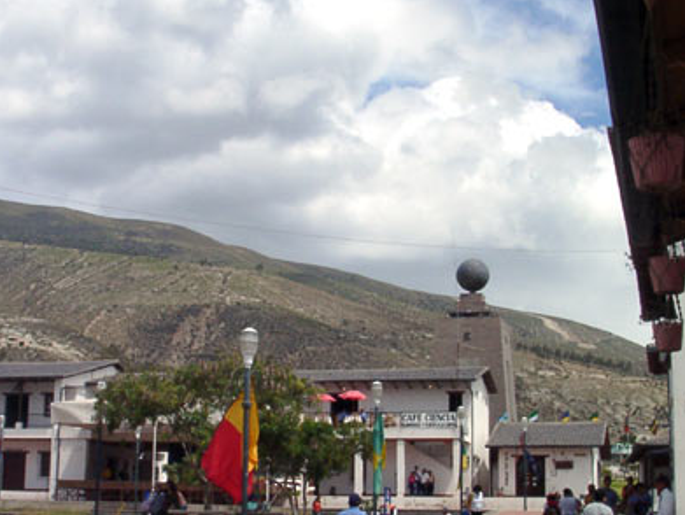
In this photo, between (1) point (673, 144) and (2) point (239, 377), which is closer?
(1) point (673, 144)

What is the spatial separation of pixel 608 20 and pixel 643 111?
3.39 feet

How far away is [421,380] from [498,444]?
5.08 metres

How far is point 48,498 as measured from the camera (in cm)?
5520

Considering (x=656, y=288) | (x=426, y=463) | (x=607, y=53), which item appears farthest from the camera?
(x=426, y=463)

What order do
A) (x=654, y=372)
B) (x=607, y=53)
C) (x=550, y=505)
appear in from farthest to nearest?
(x=654, y=372), (x=550, y=505), (x=607, y=53)

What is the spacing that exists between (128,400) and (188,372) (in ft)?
9.82

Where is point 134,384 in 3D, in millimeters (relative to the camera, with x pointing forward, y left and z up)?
(44357, 7992, -4871)

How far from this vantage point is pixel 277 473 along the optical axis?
1669 inches

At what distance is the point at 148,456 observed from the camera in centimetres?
5934

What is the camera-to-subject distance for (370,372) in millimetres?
63485

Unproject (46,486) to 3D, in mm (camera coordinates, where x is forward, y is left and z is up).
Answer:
(58387, 14996, -11584)

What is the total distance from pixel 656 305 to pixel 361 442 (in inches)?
1120

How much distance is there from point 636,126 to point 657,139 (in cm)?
31

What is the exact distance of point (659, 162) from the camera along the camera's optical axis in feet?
19.6

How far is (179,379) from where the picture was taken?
142 feet

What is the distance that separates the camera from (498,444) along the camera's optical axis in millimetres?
59954

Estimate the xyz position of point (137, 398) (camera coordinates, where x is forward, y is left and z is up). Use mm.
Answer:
(43765, 7754, -5337)

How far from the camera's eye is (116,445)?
5929 cm

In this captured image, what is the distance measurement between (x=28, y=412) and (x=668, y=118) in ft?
191

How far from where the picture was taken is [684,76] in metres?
5.99

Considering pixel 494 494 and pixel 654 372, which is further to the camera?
pixel 494 494

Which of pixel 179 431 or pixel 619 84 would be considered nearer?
pixel 619 84
